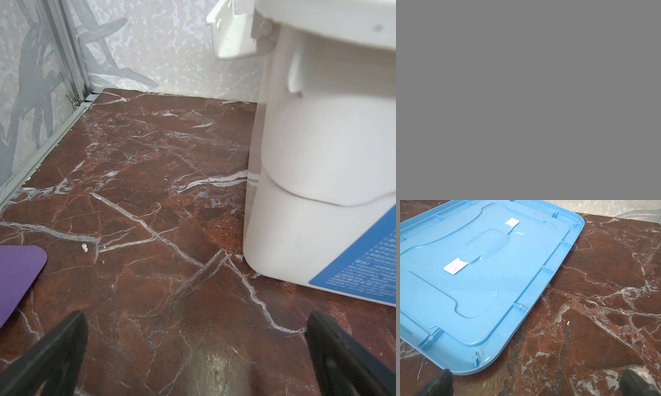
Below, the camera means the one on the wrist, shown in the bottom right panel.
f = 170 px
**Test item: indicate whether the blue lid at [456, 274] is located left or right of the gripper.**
left

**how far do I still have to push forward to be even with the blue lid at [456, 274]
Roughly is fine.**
6 inches

